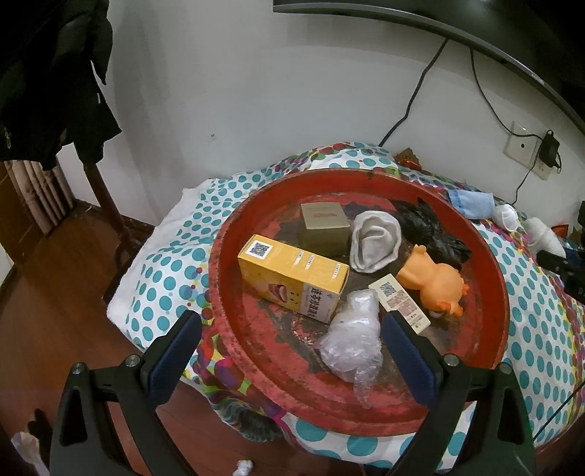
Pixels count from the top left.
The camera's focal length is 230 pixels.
**Going by the image alone, is the orange toy on the right or the left of the yellow box located at [293, 280]? Format: JSON**
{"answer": "right"}

**To get the tray located at [256, 352] over to the plastic bag located at [353, 341], would it have to go right or left in the image? Format: JSON**
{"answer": "right"}

**In the camera's frame, what displacement brings the plastic bag located at [353, 341] to where the grey sock located at [375, 242] is? Give left/right, up/down and forward/back. In inches, please. Positive means right and down and forward. Format: JSON**
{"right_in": 1.5, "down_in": -2.7, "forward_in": 2.7}

**Seen from the wrist camera, is moving the olive box located at [324, 229] toward the orange toy a move to the right or to the left? Format: JSON**
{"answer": "right"}

**quick depth q: does the plastic bag located at [353, 341] need to go farther from the cam or closer to the cam to get to the olive box located at [324, 229]? Format: JSON**
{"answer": "farther"}

